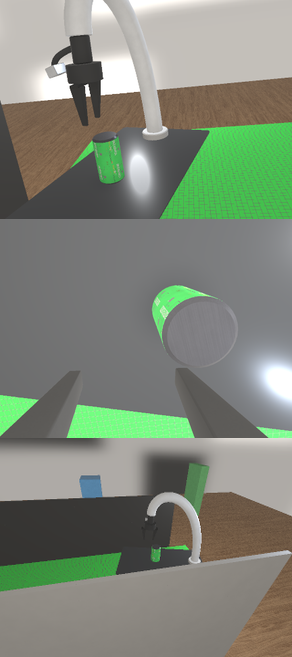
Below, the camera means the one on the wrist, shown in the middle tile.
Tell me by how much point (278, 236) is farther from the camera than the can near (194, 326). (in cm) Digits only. 10.0
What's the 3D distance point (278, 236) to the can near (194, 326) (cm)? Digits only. 20.0
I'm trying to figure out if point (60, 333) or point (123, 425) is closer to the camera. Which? point (60, 333)
